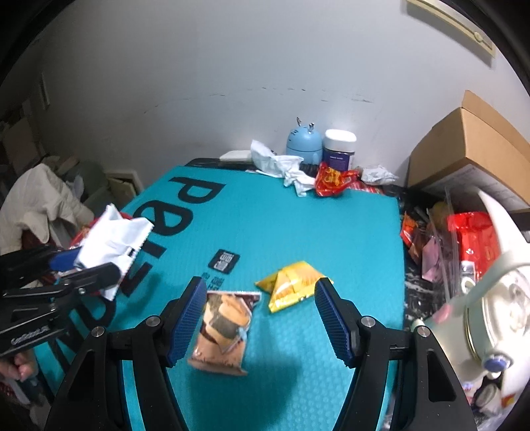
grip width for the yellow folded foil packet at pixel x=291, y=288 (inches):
1.7
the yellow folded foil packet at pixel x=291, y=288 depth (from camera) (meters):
0.213
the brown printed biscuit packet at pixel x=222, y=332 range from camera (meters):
0.197
